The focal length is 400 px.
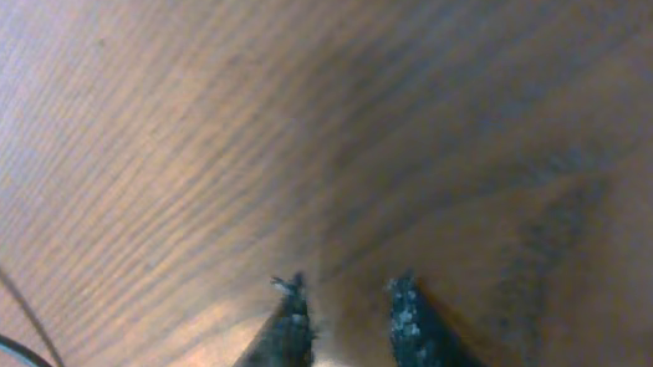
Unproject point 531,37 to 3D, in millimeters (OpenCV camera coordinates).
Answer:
(43, -30, 82)

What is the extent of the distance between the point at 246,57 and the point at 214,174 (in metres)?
0.036

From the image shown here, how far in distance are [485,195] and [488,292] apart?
22mm

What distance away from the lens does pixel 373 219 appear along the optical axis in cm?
10.1

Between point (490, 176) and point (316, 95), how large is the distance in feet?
0.155

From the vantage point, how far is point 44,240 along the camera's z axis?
165mm

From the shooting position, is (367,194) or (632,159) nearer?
(632,159)

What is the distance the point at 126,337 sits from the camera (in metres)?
0.147

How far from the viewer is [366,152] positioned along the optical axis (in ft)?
0.328

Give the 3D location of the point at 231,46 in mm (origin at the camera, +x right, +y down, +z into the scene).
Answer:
(-27, -39, 115)

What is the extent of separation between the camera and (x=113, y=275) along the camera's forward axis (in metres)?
0.147

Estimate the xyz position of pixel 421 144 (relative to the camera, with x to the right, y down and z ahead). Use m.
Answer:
(0.022, -0.009, 0.094)

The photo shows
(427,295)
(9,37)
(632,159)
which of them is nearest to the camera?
(632,159)

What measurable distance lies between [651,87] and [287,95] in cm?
8.0

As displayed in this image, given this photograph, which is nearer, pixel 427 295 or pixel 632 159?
pixel 632 159

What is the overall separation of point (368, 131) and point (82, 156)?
0.111 meters

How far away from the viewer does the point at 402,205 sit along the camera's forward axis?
9.7 cm

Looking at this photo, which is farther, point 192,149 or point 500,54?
point 192,149

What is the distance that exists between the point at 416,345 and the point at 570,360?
3.8 centimetres

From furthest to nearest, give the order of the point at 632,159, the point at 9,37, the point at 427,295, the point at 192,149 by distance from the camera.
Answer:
the point at 9,37 → the point at 192,149 → the point at 427,295 → the point at 632,159

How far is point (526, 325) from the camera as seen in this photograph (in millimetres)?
87

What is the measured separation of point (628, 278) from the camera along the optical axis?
77mm

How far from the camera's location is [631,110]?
7.5 cm
